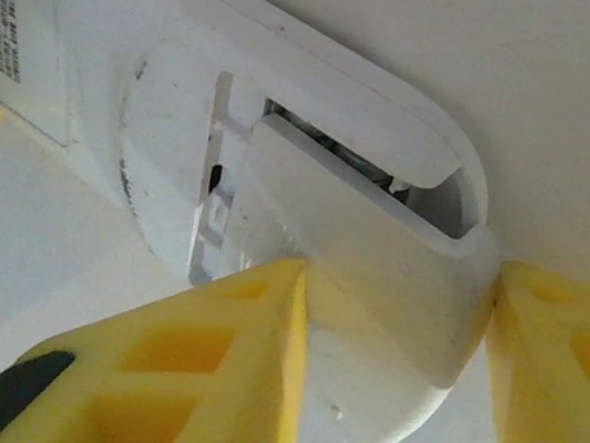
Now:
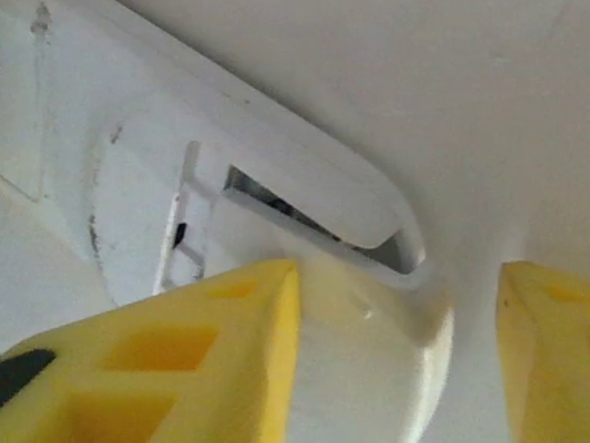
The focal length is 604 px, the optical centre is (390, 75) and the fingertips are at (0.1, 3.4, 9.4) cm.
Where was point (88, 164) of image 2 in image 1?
[114, 104]
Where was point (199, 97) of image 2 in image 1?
[231, 27]
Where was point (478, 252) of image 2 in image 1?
[547, 208]
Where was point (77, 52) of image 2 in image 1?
out of view
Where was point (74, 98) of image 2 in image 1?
[95, 36]
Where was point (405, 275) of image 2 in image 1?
[455, 239]
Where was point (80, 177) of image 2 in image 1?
[107, 118]
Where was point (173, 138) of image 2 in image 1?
[203, 71]
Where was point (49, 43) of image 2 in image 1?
out of view
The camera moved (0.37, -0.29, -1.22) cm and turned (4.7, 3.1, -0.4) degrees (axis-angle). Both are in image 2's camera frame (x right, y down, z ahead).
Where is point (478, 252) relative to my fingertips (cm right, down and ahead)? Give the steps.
Same point in image 1: (547, 208)
Lens distortion: small
Corrected for the turn = (547, 208) rotated by (-4.7, -3.1, 0.4) degrees = (514, 260)
Disparity in x = 514 − 478 = 36 px
Pixels from centre = 514 − 390 = 124 px
Depth = (focal length × move right − pixels from centre × move ahead) / disparity = (604 × 0.37 − 124 × (-1.22)) / 36 = (223.48 − (-151.28)) / 36 = 374.76 / 36 = 10.4 cm
Right of the camera = (x − centre x) × depth / focal length = (478 − 390) × 10.4 / 604 = 1.5 cm
Down from the camera = (y − centre y) × depth / focal length = (252 − 75) × 10.4 / 604 = 3.0 cm
From the fingertips = (right, down, depth) − fingertips = (1.5, 3.0, 10.4) − (0.1, 3.4, 9.4) = (1.4, -0.4, 1.0) cm
Between the fingers? maybe
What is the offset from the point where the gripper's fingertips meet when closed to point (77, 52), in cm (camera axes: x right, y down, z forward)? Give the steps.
Same point in image 1: out of view, so can't triangulate
Depth ≈ 10.9 cm
Right of the camera = (x − centre x) × depth / focal length = (77 − 390) × 10.9 / 604 = -5.6 cm
Down from the camera = (y − centre y) × depth / focal length = (52 − 75) × 10.9 / 604 = -0.4 cm
From the fingertips = (right, down, depth) − fingertips = (-5.6, -0.4, 10.9) − (0.1, 3.4, 9.4) = (-5.7, -3.8, 1.5) cm
Between the fingers? no
